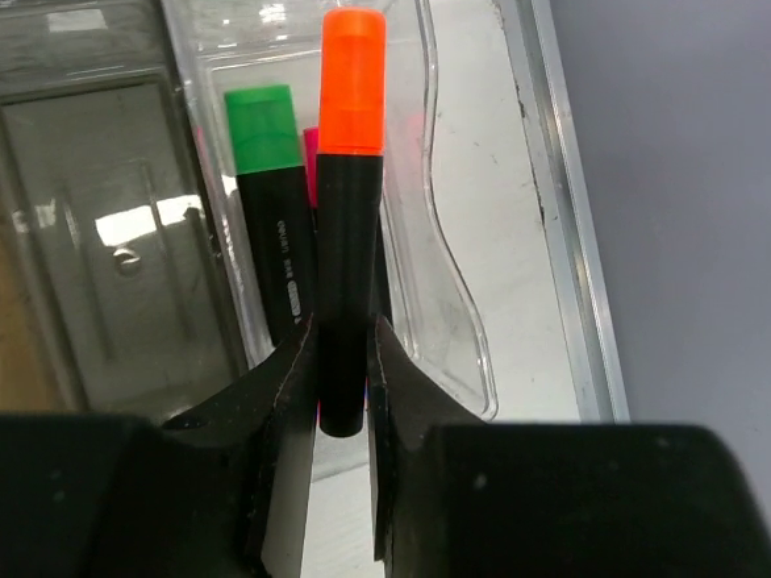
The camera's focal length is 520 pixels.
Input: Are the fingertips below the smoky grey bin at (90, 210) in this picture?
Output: Yes.
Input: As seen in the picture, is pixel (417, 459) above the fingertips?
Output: No.
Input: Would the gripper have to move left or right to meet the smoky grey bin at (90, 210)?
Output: My answer: left.
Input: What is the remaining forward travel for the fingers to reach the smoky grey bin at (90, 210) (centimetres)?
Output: The smoky grey bin at (90, 210) is 6.6 cm ahead.
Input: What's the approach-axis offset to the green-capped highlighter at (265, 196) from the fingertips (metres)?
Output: Around 0.061 m forward.
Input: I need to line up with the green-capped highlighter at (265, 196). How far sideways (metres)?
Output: Should be 0.032 m to the left.
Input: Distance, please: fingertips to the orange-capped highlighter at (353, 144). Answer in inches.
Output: Something like 2.2 in.
